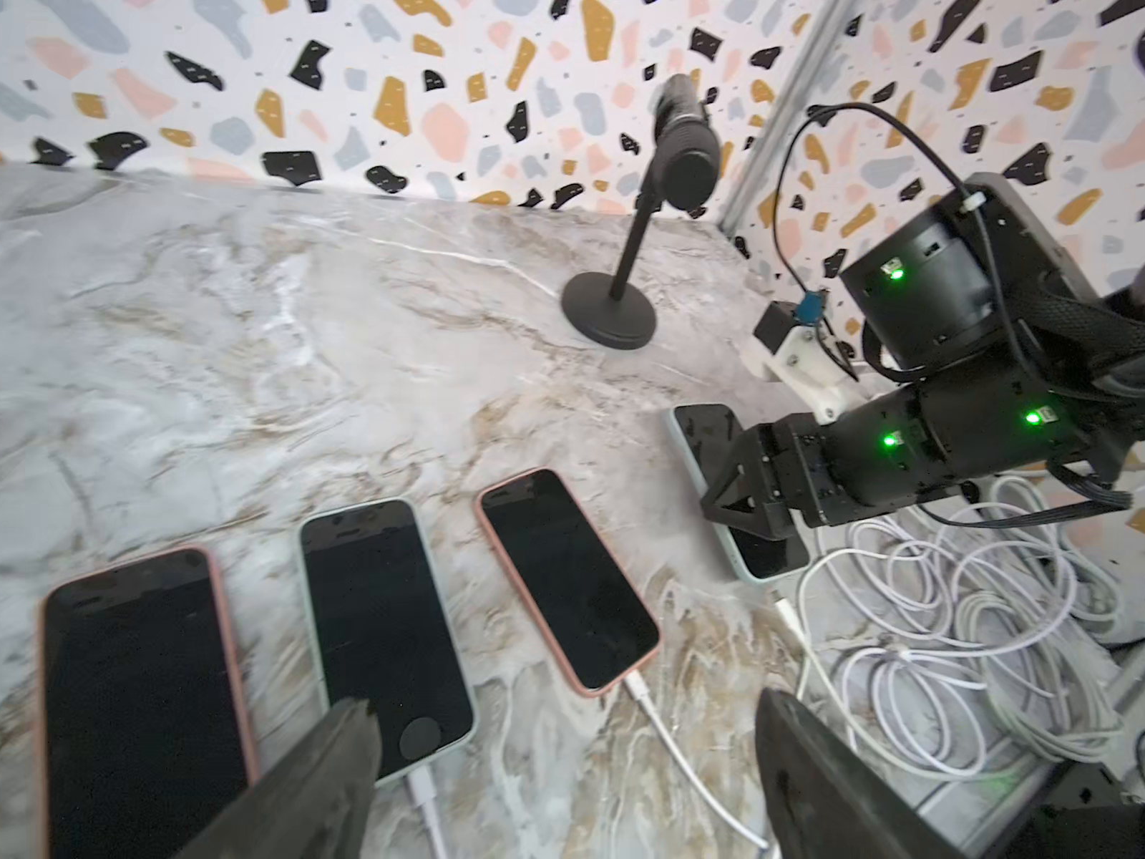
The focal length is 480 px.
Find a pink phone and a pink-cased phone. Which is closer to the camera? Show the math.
Pink phone: pixel (568, 578), depth ≈ 32.7 cm
Pink-cased phone: pixel (141, 708), depth ≈ 22.4 cm
Comparison: 22.4 < 32.7
Closer: pink-cased phone
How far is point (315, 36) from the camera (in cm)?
46.6
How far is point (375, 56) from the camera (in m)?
0.496
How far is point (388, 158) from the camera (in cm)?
56.7
